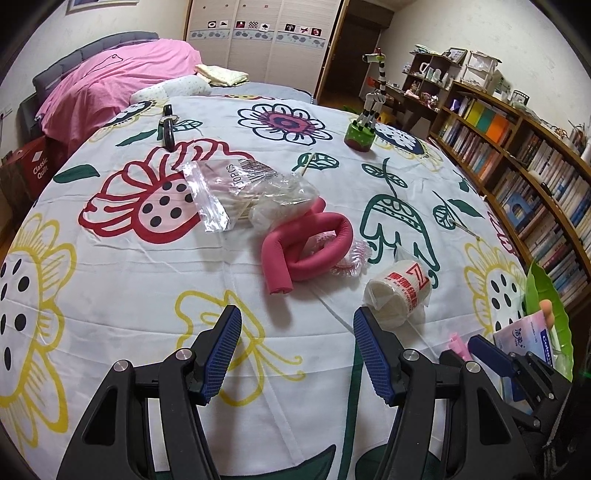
- In this image, which is closer: the spot at 294,92 or the spot at 437,322?
- The spot at 437,322
- what is distance of the spot at 205,142 to the camera
- About 243 millimeters
- The spot at 230,168 — depth?
- About 178 millimeters
- Is the spot at 428,364 less than 50 millimeters from the camera?
- No
- Along the viewing direction, how far away is the spot at 178,109?
- About 301 millimeters
- Tell me the distance from the camera to the spot at 260,185.
- About 172 millimeters
- How distant is the spot at 205,142 from the spot at 178,109?
- About 156 millimeters
